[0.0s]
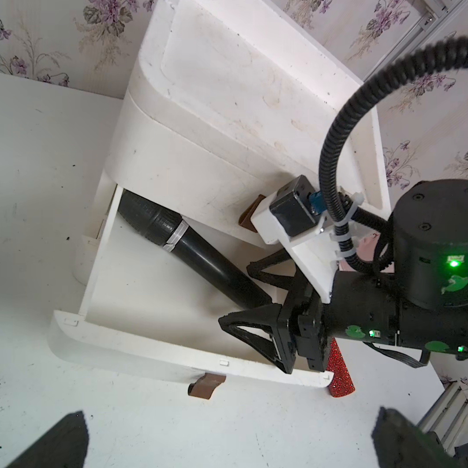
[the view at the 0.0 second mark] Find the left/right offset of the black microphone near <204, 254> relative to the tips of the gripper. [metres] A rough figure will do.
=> 0.03 meters to the left
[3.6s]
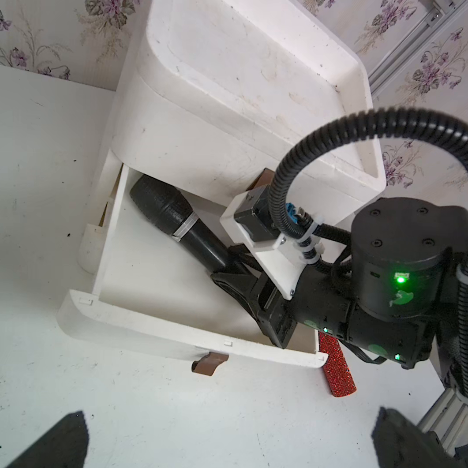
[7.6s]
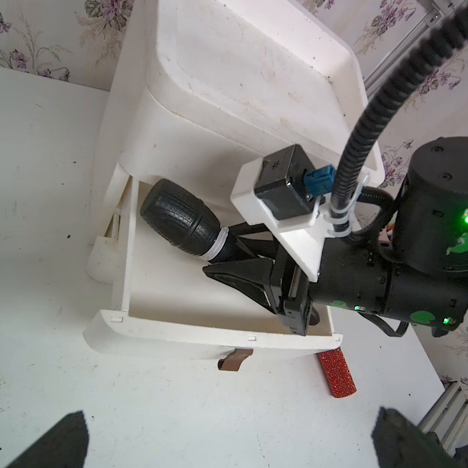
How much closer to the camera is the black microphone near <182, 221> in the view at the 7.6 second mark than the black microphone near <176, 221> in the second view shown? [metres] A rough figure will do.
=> 0.04 meters
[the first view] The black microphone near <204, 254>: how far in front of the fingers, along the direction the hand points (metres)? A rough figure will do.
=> 0.22 meters
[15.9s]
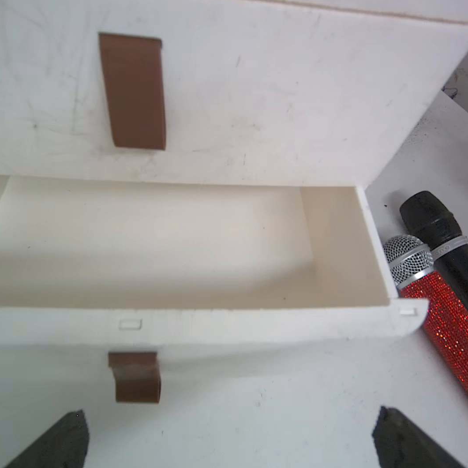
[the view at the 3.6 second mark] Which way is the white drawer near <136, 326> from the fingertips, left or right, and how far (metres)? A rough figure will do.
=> 0.07 meters to the left
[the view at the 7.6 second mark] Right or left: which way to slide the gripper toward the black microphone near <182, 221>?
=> left
